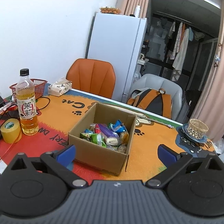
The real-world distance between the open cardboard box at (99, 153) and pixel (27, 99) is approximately 10 in.
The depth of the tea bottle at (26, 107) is 13 in.
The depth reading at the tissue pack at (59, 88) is 26 in.
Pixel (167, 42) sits 103 in from the camera.
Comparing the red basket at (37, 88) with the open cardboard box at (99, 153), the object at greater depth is the red basket.
